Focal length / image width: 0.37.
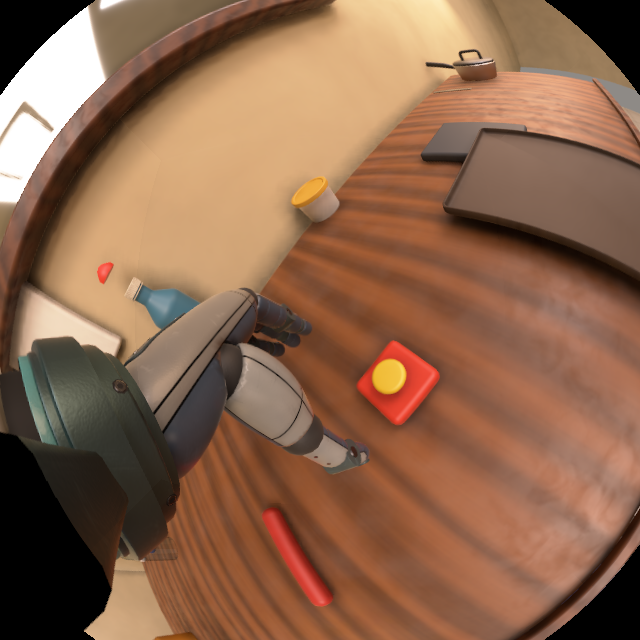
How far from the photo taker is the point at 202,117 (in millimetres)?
247

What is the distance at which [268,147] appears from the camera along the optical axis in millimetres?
338

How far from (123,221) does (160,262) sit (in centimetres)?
9.6

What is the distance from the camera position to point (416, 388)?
0.168 m

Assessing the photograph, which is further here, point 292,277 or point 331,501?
point 292,277

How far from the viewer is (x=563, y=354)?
0.371 feet

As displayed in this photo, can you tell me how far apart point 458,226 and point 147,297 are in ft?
1.353

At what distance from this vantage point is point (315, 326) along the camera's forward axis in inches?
11.35

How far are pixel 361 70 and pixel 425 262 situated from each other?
564mm

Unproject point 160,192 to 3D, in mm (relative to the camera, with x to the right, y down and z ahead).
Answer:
(-247, -198, 269)

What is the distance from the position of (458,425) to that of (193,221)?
0.433 meters

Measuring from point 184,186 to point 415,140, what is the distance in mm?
437

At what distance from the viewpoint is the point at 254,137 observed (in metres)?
0.315

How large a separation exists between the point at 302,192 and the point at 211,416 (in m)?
0.405

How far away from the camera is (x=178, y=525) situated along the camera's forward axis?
0.273 meters

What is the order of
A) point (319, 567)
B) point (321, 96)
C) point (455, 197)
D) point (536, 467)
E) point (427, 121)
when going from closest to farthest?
point (536, 467), point (319, 567), point (455, 197), point (321, 96), point (427, 121)

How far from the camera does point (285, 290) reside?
36.0 cm

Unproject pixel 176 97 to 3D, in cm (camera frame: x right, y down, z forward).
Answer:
(-22.8, -35.4, 20.2)

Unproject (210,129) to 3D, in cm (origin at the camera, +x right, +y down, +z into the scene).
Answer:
(-17.9, -31.1, 26.6)

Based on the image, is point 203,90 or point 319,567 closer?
point 319,567

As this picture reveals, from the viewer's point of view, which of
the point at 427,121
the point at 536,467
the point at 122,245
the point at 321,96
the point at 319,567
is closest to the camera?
the point at 536,467

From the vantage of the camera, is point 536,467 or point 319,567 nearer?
point 536,467

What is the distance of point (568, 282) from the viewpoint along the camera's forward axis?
0.409 ft
